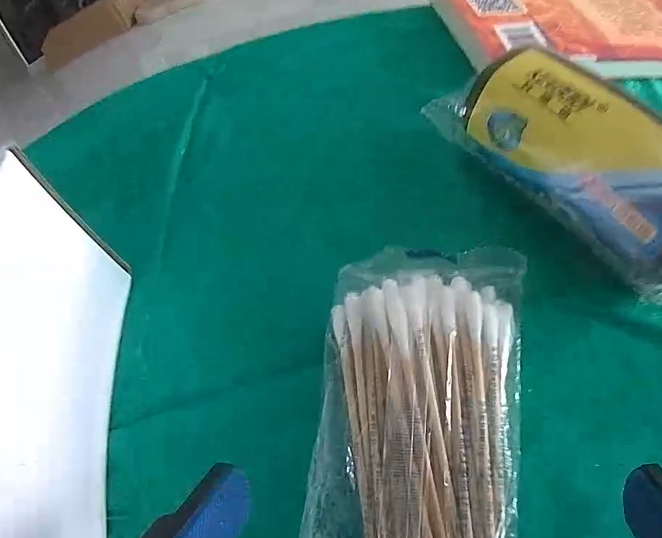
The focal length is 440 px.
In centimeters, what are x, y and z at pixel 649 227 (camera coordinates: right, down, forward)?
(10.2, -1.8, 11.7)

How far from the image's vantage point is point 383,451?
117 millimetres

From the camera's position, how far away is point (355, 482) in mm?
118

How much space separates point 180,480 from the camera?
0.489 ft

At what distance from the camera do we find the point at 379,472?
4.54 inches

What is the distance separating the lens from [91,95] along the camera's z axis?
1.711 metres

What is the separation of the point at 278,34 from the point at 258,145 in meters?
0.134

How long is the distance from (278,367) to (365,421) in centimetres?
4.9

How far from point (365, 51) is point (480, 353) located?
8.60 inches

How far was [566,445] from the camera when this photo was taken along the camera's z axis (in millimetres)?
119

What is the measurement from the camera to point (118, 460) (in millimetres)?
161

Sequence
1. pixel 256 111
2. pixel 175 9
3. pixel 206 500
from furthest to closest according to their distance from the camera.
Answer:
pixel 175 9 > pixel 256 111 > pixel 206 500

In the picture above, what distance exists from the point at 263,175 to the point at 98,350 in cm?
11.3

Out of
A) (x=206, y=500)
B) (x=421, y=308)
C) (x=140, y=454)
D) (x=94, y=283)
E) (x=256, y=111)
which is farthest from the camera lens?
(x=256, y=111)

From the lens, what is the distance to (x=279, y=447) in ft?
0.479

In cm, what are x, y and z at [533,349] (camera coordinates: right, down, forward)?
(7.0, 2.7, 13.9)

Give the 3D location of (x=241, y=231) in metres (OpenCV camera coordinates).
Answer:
(-0.042, -0.018, 0.203)

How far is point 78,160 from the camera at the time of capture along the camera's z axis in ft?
0.947

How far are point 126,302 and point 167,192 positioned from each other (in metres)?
0.067

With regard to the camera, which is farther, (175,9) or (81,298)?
(175,9)

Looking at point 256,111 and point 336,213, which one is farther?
point 256,111

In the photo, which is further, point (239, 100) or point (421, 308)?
point (239, 100)

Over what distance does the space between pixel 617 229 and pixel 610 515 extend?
0.314 ft
